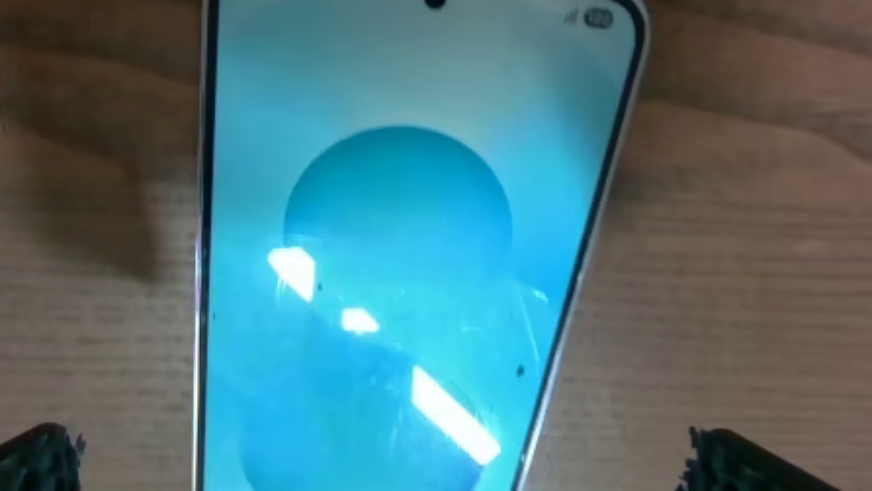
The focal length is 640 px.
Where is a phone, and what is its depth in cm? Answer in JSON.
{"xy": [421, 83], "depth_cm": 10.3}
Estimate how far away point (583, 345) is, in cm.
13.4
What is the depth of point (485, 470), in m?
0.135
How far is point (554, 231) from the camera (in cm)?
11.4
